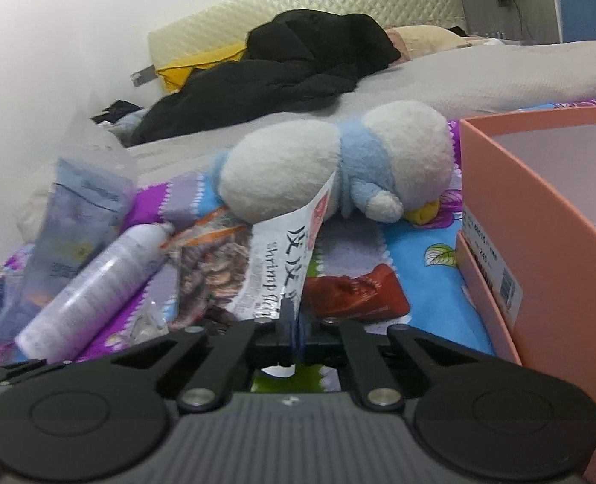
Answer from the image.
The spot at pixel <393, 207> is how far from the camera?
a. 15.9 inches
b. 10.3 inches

b.

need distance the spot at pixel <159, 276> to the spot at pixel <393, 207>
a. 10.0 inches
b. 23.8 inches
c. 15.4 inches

a.

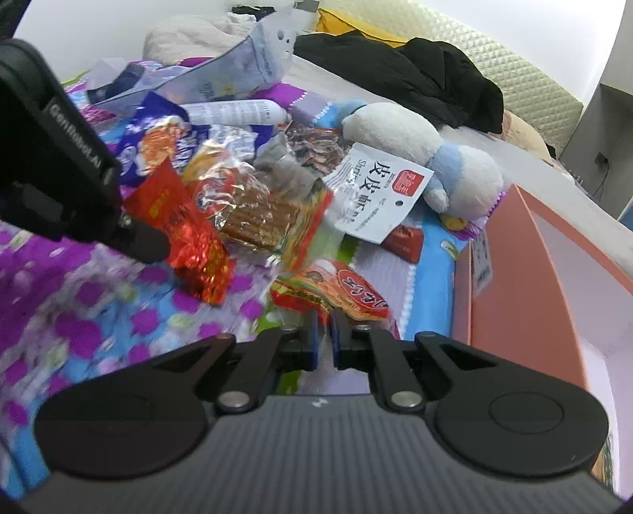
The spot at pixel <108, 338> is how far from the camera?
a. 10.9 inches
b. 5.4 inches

b.

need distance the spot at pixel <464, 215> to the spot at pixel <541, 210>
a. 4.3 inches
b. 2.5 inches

a.

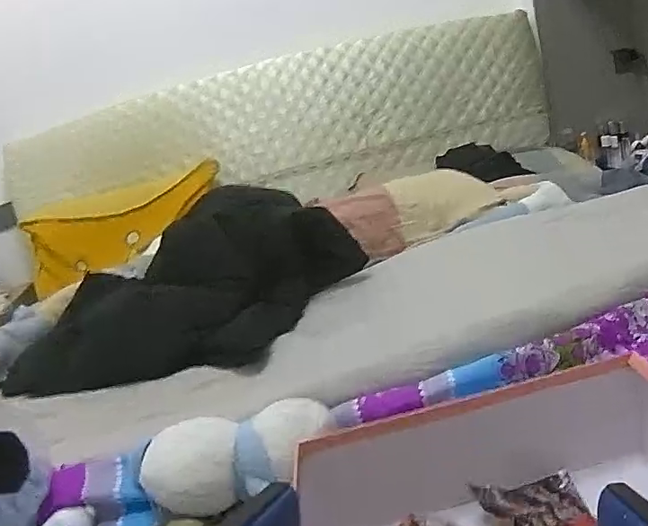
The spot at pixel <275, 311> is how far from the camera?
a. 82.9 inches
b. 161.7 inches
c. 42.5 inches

c.

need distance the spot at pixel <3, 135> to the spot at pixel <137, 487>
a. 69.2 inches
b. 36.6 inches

a.

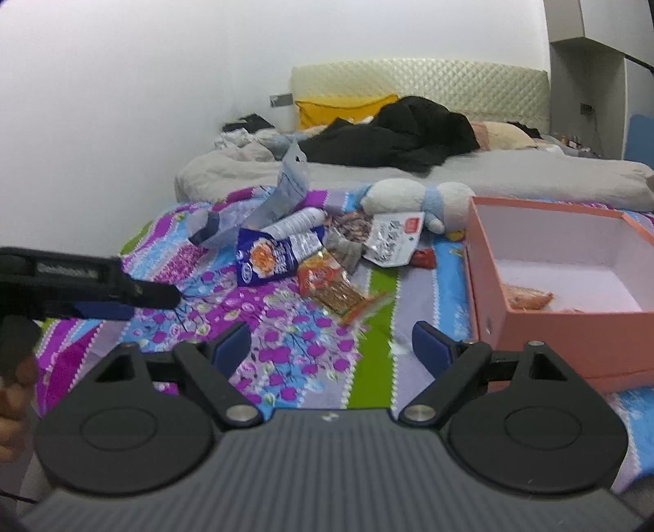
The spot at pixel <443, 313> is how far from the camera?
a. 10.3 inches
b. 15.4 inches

b.

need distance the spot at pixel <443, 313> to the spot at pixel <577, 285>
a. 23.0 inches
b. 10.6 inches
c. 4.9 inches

b.

